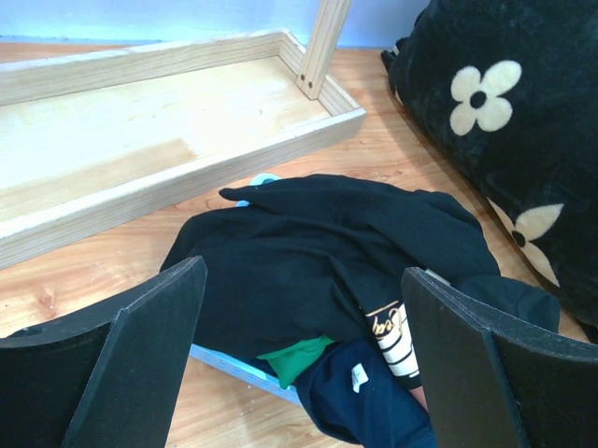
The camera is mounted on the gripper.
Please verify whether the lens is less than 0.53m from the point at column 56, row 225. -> yes
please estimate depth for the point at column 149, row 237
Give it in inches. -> 16.9in
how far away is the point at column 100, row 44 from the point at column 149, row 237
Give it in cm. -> 36.1cm
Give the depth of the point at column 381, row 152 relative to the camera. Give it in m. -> 0.632m
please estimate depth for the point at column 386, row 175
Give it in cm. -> 60.6cm
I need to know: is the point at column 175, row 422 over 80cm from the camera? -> no
